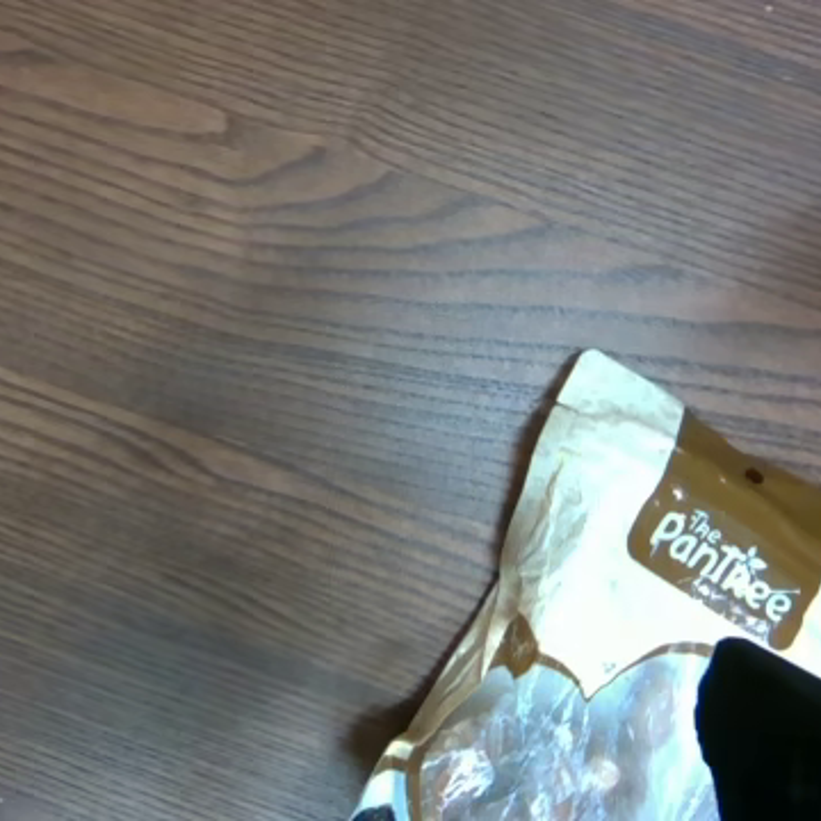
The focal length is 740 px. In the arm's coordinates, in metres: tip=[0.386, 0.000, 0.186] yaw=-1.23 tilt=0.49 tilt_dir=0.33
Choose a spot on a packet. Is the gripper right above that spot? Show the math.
Packet: at (678, 548)
Spot straight below the gripper: (325, 514)
Gap right in the image ≈ 0.124 m
Gap up in the image ≈ -0.008 m
Image right, in the arm's axes = (cos(yaw), sin(yaw)) = (cos(-1.23), sin(-1.23)) = (0.334, -0.942)
Image up, in the arm's axes = (-sin(yaw), cos(yaw)) = (0.942, 0.334)
Move = gap right · image right + gap up · image up = 0.124 · (0.334, -0.942) + (-0.008) · (0.942, 0.334) = (0.034, -0.119) m
Goal = tip + move = (0.386, 0.000) + (0.034, -0.119) = (0.420, -0.119) m
Distance to move = √(0.034² + (-0.119)²) = 0.124 m
Lined up (within 0.02 m)? 0.124 ≥ 0.02, so no
